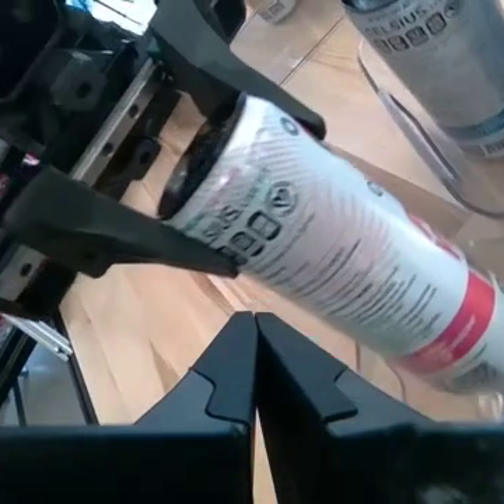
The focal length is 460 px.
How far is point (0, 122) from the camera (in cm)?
17.8
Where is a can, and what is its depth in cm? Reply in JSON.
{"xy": [268, 198], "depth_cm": 13.8}
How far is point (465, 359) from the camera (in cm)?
17.4
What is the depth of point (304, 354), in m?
0.08
